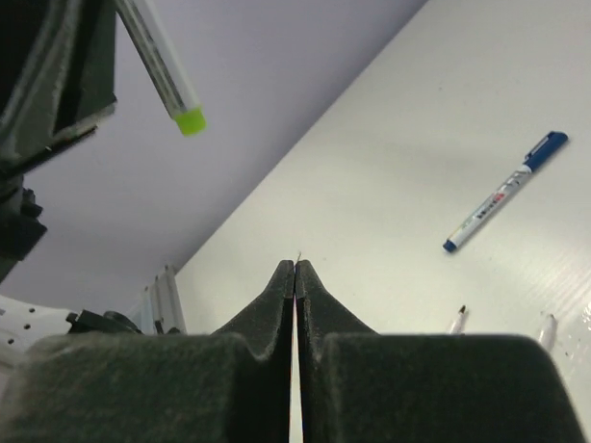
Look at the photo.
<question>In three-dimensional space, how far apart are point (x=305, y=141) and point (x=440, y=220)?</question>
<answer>approx. 0.369 metres</answer>
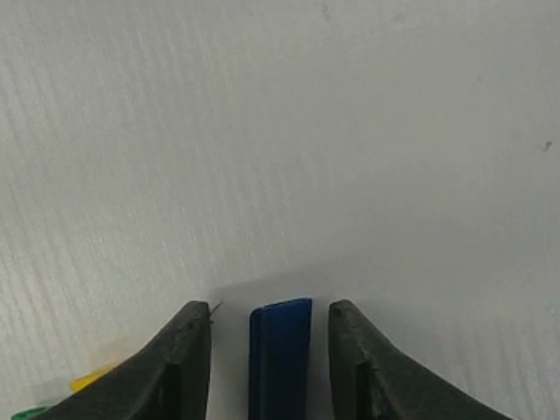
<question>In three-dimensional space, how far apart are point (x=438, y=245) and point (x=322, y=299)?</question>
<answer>approx. 0.031 metres</answer>
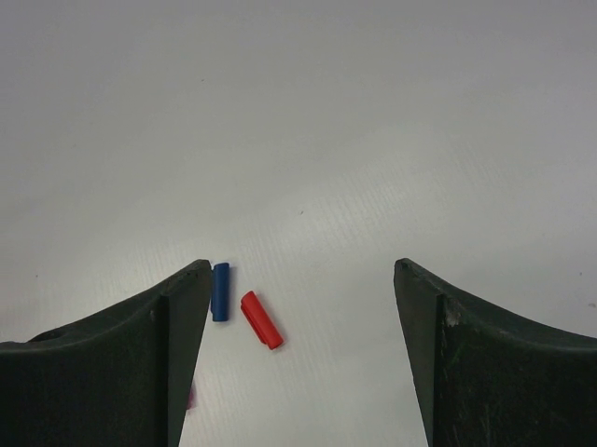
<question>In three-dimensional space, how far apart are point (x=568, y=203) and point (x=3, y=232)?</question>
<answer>approx. 0.454 metres</answer>
